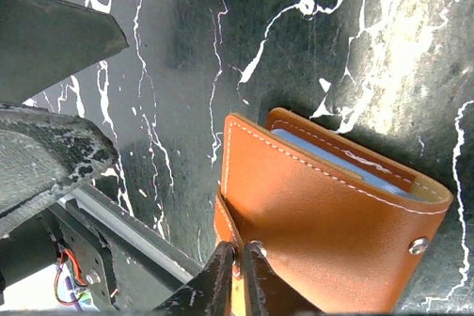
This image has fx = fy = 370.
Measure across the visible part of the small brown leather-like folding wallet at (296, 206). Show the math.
Actual span ≈ 7.9 cm
Opposite edges: (222, 171), (417, 263)
Span in the image = √((417 − 222)² + (263 − 171)²) = 216 px
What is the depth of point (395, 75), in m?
0.108
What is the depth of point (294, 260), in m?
0.142
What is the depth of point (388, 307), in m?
0.130
